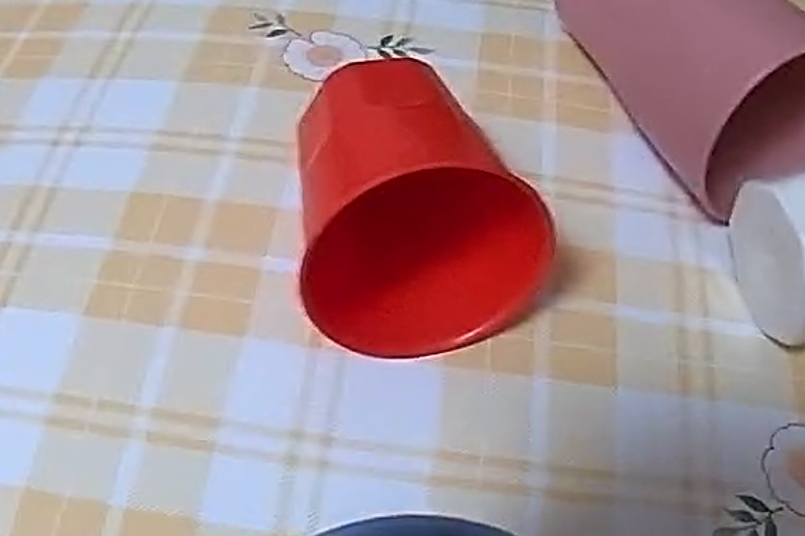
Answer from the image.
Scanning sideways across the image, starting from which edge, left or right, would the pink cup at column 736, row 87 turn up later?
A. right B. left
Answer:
B
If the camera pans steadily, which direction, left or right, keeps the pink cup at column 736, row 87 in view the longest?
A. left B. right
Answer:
B
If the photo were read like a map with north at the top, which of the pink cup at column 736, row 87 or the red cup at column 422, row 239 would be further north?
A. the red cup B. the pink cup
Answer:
B
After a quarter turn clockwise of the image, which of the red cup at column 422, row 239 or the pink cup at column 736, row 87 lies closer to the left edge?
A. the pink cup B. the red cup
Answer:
B
